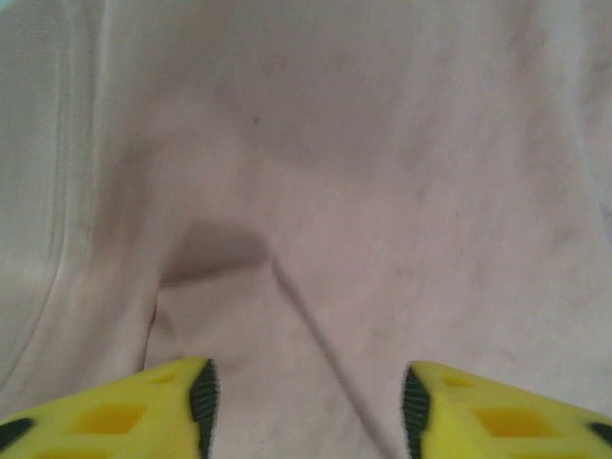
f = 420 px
**From where the camera stands, is the spot at (x=601, y=336) or the spot at (x=508, y=190) closer?**
Comparing how far the spot at (x=601, y=336) and the spot at (x=508, y=190) are from the camera, the nearer is the spot at (x=508, y=190).

**Find the distance between the spot at (x=264, y=384) and the spot at (x=109, y=237). Give it in inches. No need to be exact.**
distance from the spot at (x=264, y=384) to the spot at (x=109, y=237) is roughly 3 inches

**The spot at (x=109, y=237) or the spot at (x=264, y=384), farther from camera?**
Between the spot at (x=264, y=384) and the spot at (x=109, y=237), the one that lies farther from the camera is the spot at (x=264, y=384).

**From the camera's point of view, is the spot at (x=412, y=404) or the spot at (x=183, y=301) farther away?**
Comparing the spot at (x=183, y=301) with the spot at (x=412, y=404), the object at greater depth is the spot at (x=183, y=301).

